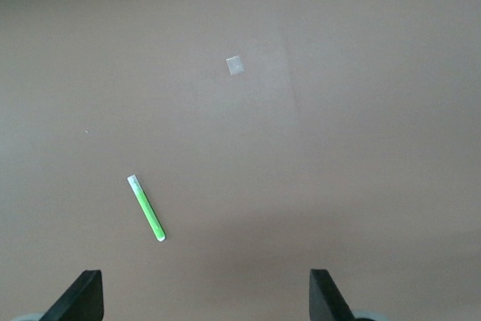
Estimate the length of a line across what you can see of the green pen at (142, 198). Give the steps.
True span ≈ 13.0 cm
Opposite edges: (131, 176), (162, 240)
Span in pixels = sqrt((162 - 131)^2 + (240 - 176)^2) = 71 px
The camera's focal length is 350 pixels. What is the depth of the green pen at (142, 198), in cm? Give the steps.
Depth = focal length * true span / span in pixels = 350 * 13.0 / 71 = 64.1 cm
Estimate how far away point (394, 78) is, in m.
0.598
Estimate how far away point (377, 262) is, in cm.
61.6
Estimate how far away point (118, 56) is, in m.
0.643
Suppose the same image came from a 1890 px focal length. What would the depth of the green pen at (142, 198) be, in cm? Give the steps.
Depth = focal length * true span / span in pixels = 1890 * 13.0 / 71 = 346.1 cm
